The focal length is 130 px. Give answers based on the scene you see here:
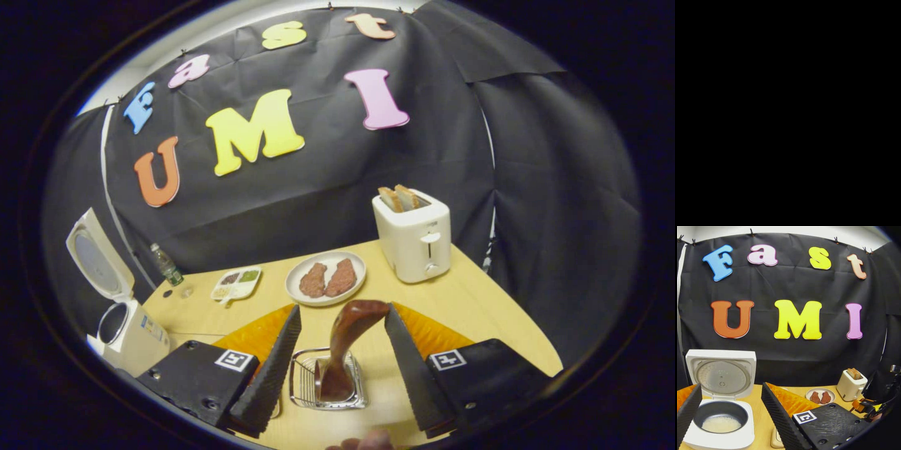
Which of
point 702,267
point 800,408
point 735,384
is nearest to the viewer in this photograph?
point 800,408

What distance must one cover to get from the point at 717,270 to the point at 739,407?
38.88 inches

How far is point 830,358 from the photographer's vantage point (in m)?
0.93

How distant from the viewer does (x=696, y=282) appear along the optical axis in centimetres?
69.9

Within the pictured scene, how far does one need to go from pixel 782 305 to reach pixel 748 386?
0.63 meters

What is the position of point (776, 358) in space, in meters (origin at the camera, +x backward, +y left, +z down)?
(-0.889, 0.082, 0.165)

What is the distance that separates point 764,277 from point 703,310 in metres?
0.53

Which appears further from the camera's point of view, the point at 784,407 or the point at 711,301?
the point at 711,301

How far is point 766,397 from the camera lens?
0.438 ft

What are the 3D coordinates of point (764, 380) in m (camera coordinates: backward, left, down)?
(-0.916, 0.160, 0.366)

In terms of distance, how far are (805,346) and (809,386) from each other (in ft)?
1.19

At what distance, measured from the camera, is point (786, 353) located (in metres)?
0.90

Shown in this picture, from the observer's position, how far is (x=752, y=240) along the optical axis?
0.71m

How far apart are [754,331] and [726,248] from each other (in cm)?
77.8

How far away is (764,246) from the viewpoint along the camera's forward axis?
73.5 centimetres

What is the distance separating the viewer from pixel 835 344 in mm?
927

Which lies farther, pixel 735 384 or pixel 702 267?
pixel 702 267

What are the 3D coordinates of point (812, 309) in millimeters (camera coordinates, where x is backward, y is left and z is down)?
(-876, -173, -212)

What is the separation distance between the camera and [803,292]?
850 millimetres

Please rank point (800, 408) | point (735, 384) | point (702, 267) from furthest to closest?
point (702, 267) → point (735, 384) → point (800, 408)

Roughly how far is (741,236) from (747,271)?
0.40 m

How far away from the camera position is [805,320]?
2.896 feet

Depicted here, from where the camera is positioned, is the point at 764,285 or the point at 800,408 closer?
the point at 800,408
